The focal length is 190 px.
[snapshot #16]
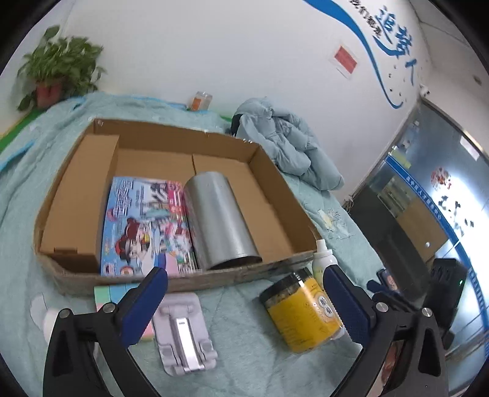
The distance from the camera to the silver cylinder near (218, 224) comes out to 10 inches.
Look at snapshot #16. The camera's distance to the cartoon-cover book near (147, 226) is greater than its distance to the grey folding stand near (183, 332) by 2 inches.
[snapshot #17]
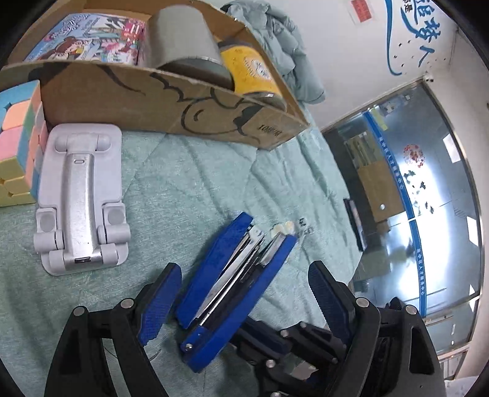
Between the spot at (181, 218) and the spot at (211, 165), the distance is 3 inches.
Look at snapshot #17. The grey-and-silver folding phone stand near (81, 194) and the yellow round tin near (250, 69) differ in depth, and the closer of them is the grey-and-silver folding phone stand.
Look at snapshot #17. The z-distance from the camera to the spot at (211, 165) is 8 inches.
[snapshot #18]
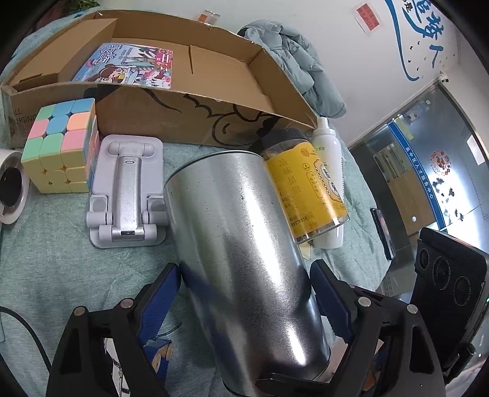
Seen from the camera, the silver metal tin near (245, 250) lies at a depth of 4 inches.
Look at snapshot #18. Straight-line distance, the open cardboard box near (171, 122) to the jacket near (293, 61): 22 inches.
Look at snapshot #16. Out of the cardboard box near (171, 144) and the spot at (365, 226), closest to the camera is the cardboard box near (171, 144).
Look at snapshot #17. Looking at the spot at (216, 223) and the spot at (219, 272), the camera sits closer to the spot at (219, 272).
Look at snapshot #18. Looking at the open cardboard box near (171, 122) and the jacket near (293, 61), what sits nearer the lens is the open cardboard box.
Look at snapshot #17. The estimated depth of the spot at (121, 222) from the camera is 4 inches.
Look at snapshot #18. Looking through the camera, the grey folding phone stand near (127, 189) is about 5 inches away.
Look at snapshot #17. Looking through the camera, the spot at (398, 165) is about 70 inches away.
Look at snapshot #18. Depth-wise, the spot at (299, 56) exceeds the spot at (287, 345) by 15 inches.
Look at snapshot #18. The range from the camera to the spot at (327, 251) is 10 inches.
